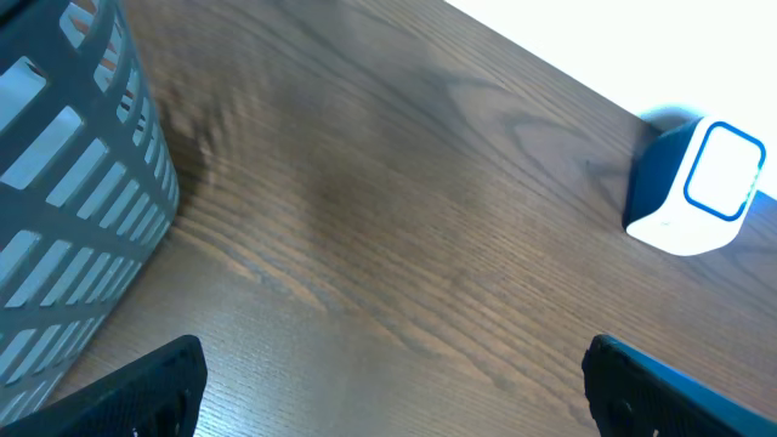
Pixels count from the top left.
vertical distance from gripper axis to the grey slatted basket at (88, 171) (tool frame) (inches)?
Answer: up 0.4
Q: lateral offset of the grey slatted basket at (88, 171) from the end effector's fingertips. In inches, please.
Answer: left 5.7
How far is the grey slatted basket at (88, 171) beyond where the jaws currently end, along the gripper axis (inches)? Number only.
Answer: 4.2
